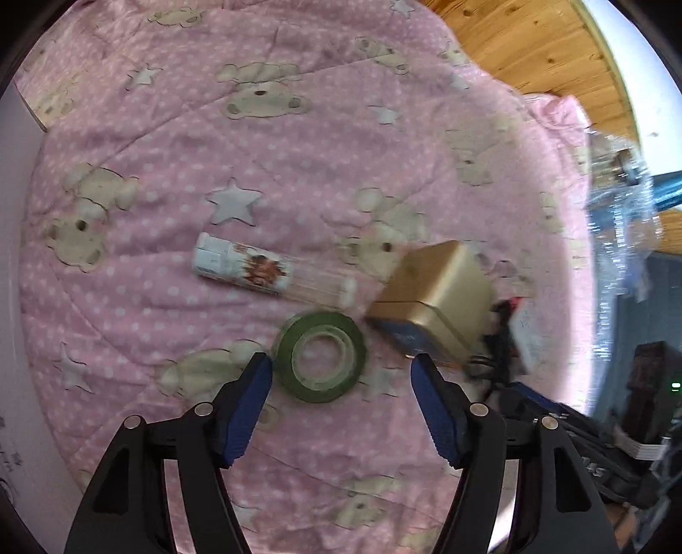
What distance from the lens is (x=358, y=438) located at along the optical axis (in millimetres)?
140

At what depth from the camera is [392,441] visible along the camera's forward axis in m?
0.149

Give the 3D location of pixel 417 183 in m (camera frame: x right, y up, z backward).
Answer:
(0.053, 0.073, -0.166)

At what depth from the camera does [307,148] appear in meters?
0.135

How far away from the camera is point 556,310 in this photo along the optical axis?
0.854 ft

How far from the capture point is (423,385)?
0.330 feet

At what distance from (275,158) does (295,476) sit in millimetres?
181

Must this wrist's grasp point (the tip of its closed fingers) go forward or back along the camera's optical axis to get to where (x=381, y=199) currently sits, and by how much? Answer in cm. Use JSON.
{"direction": "forward", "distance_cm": 2.2}

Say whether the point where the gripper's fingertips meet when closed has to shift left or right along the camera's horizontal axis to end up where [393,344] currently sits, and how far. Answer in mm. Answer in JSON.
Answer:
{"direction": "right", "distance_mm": 31}

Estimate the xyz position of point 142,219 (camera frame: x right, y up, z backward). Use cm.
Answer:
(-9.8, 3.4, -9.9)

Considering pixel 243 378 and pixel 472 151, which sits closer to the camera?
pixel 243 378

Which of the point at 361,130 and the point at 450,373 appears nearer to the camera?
the point at 361,130

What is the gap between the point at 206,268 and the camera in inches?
4.21

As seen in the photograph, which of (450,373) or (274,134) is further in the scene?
(450,373)

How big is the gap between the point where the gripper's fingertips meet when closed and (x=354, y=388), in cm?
2.5

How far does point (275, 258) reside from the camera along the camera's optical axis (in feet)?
0.395

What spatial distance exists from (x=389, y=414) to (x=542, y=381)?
249mm

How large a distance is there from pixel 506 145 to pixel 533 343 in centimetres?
22.3

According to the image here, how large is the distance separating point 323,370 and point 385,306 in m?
0.047

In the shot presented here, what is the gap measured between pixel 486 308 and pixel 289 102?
0.169 meters

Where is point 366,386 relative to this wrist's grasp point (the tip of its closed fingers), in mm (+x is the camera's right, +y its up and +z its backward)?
(15, -22, -13)

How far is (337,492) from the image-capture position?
132 mm

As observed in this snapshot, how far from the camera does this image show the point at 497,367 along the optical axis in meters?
0.169

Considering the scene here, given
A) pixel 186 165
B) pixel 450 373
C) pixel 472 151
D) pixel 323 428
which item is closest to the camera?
pixel 186 165

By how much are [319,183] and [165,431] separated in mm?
137

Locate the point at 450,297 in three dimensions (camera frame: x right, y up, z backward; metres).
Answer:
(0.051, -0.004, -0.115)

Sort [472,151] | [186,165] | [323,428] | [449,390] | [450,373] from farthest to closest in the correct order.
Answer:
1. [472,151]
2. [450,373]
3. [323,428]
4. [186,165]
5. [449,390]
